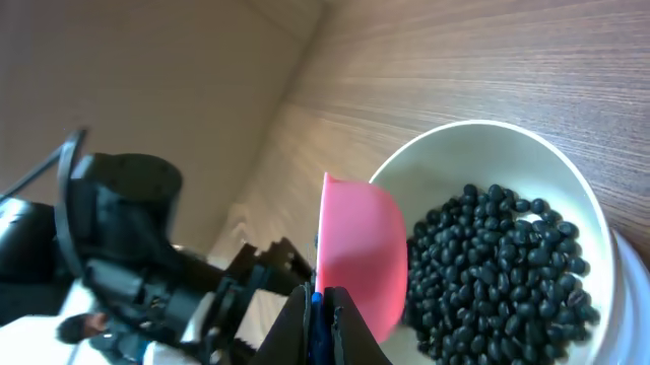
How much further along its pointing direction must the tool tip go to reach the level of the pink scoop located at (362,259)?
0.9 in.

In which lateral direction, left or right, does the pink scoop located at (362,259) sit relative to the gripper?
Right.

